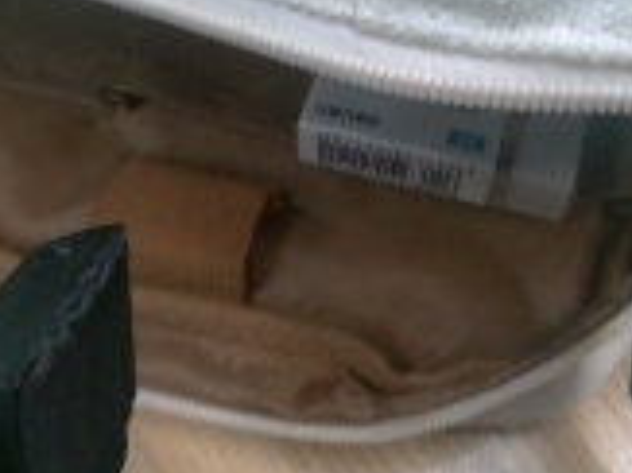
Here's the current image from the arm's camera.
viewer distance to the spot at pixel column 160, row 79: 14.7 cm
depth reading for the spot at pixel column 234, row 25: 8.7 cm
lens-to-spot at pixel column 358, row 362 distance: 12.7 cm
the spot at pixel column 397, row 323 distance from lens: 13.0 cm
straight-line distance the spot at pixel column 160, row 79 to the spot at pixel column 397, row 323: 5.9 cm
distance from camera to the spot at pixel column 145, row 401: 13.1 cm
